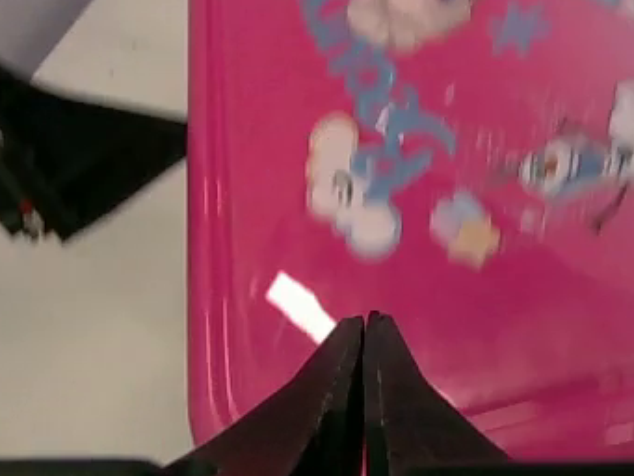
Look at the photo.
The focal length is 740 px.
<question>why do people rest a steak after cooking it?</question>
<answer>resting lets the juices settle so less of them run out when you cut it.</answer>
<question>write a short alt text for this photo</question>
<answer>blurry gripper over a bright pink cartoon-decorated surface</answer>
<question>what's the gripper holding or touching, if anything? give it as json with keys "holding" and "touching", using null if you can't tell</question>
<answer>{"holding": null, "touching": null}</answer>
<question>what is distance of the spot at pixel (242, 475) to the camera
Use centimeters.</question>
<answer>Approximately 7.4 cm.</answer>
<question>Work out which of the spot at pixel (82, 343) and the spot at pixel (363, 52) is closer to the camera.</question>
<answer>Pretty sure it's the spot at pixel (363, 52).</answer>
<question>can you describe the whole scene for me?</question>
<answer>a dark gripper reaches in from the bottom over a shiny pink surface with rounded edges, decorated with pale blue lettering, stars and cartoon figures. there's a small white strip near the gripper's tips, and a black object sits on the pale surface to the left. the picture is quite blurry.</answer>
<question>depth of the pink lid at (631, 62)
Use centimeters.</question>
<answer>Somewhere near 23.5 cm.</answer>
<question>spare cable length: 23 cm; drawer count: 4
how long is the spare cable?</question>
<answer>the spare cable is 23 cm long.</answer>
